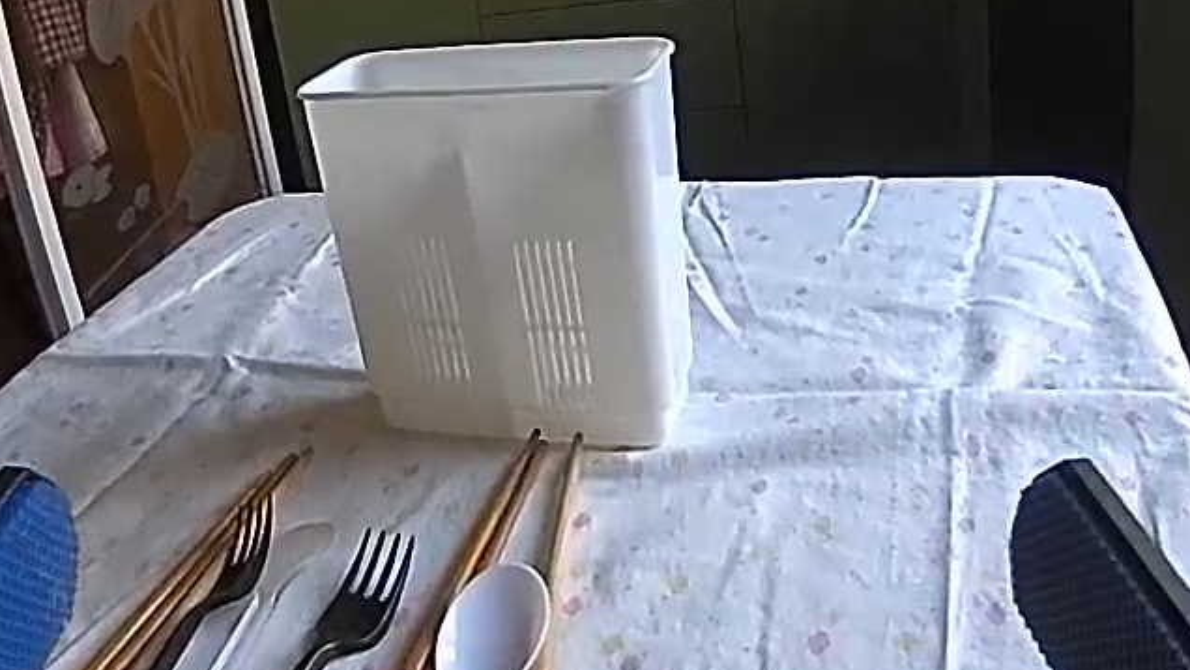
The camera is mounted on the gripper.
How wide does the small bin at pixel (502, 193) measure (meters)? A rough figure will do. I'd say 0.14 metres.
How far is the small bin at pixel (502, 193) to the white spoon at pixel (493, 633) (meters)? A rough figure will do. Around 0.16 metres.
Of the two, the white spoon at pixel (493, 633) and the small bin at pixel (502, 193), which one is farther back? The small bin is deeper.
